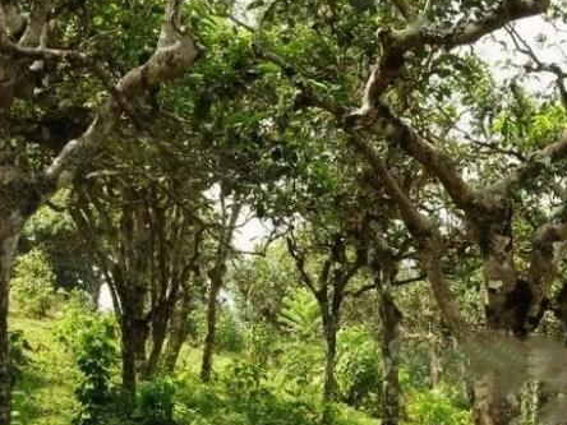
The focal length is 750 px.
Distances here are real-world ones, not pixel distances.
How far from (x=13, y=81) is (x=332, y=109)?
2.92m

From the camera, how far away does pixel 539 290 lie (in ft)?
24.8

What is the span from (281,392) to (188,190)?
38.3 feet

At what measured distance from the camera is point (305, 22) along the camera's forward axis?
9150mm

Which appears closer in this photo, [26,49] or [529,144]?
[26,49]

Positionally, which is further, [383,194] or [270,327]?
[270,327]

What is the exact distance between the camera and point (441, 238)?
803 centimetres

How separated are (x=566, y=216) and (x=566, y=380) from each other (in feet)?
5.34

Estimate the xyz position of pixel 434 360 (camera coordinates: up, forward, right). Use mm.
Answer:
(-6419, 32625, 6562)

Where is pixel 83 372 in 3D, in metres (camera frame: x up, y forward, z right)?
(-2.54, 12.03, -3.18)

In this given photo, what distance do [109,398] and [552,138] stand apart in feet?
25.9

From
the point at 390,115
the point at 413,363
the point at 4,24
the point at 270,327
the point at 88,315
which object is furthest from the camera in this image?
the point at 413,363

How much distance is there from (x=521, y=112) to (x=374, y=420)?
12572 mm

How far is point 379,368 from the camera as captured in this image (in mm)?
21636

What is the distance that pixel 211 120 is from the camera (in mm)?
8042

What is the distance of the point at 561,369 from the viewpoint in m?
7.52

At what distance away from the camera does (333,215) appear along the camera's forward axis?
38.1ft

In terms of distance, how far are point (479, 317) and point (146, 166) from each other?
13.0 m

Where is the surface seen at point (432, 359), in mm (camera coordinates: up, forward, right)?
(-6913, 35441, 7008)

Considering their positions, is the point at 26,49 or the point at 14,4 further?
the point at 14,4

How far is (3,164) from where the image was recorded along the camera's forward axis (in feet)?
20.9

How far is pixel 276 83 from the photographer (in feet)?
27.5

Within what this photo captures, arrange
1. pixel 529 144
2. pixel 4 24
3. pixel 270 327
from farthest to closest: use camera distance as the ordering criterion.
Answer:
pixel 270 327, pixel 529 144, pixel 4 24
